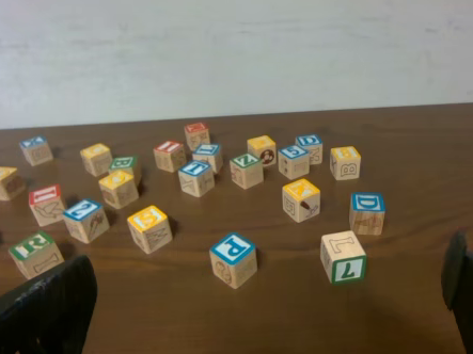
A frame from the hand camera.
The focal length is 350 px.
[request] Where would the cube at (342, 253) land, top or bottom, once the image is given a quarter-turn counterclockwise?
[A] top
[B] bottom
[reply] A
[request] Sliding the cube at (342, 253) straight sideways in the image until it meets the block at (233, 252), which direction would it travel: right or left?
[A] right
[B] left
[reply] B
